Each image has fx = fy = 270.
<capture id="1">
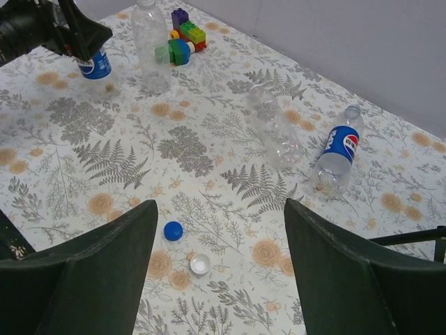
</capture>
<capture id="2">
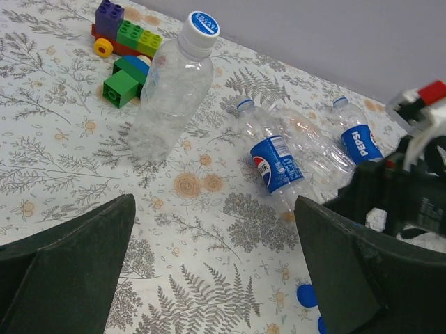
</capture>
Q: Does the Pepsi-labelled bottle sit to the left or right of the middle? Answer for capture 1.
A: right
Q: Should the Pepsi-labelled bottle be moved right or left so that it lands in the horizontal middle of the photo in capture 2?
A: left
